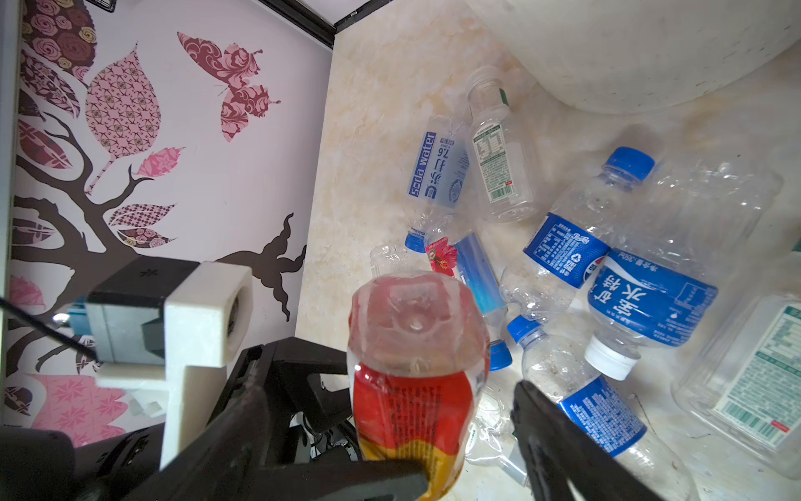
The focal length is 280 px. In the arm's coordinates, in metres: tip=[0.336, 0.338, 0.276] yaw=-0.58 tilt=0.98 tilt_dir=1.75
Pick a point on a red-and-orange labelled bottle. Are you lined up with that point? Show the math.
Red-and-orange labelled bottle: pixel (418, 355)
Spot straight below the gripper: (400, 392)
Error right in the picture ≈ 0.005 m
Error up in the picture ≈ 0.011 m
Picture right, in the arm's axes = (cos(yaw), sin(yaw)) = (cos(-0.58), sin(-0.58)) = (0.836, -0.548)
Picture up, in the arm's axes = (-sin(yaw), cos(yaw)) = (0.548, 0.836)
Move = error right · picture right + error up · picture up = 0.005 · (0.836, -0.548) + 0.011 · (0.548, 0.836) = (0.010, 0.006) m
New position = tip + move = (0.336, 0.338) + (0.010, 0.006) = (0.346, 0.344) m
Length of the move = √(0.010² + 0.006²) = 0.012 m
Lined up (within 0.02 m)? 0.012 < 0.02, so yes
